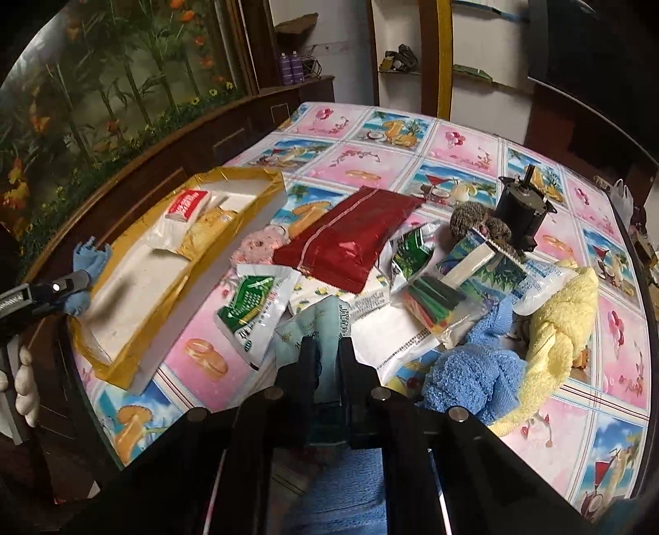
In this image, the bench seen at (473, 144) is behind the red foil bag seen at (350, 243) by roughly 16.9 cm.
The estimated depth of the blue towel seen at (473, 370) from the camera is 11.4 cm.
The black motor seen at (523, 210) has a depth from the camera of 18.6 cm.
